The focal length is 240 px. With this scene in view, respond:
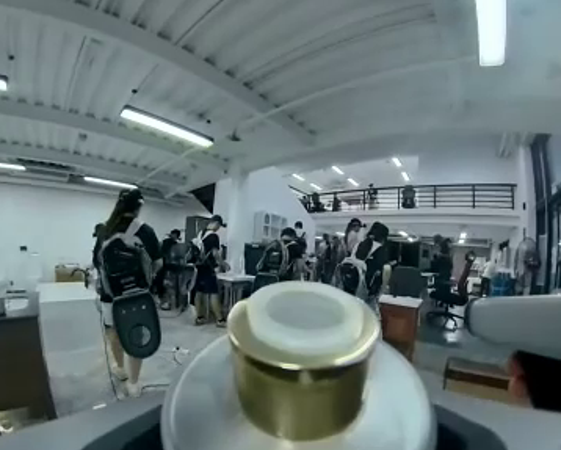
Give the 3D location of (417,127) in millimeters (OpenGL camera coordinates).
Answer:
(1533, 1156, -2448)

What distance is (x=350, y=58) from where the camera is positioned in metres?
1.901

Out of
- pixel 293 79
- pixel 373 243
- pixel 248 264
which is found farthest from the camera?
pixel 248 264

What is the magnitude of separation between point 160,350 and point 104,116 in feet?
10.104

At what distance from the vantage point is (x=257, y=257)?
3914mm

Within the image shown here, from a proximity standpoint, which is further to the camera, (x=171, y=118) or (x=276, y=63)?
(x=171, y=118)

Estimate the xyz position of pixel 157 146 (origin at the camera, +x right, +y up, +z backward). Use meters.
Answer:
(-1.872, 1.254, -3.428)

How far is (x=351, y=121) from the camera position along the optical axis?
9.529 ft

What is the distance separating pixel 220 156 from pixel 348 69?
2.781 meters

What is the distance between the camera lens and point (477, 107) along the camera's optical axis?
80.13 inches

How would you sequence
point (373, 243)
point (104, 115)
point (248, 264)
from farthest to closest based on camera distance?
point (248, 264), point (104, 115), point (373, 243)

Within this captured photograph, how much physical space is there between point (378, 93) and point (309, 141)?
1.185 metres

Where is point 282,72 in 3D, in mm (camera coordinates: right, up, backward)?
(18, 1483, -2172)

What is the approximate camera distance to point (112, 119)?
2.825 metres

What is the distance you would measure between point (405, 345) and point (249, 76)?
3079 millimetres

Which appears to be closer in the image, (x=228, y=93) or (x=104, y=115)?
(x=228, y=93)

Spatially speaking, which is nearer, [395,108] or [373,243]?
[373,243]

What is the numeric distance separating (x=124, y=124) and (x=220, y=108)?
1.470 metres

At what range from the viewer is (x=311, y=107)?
8.875 ft

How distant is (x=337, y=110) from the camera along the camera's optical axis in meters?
2.724

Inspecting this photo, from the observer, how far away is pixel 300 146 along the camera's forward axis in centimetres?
346.3

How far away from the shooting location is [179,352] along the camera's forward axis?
7.051 feet

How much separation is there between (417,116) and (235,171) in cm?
296.9
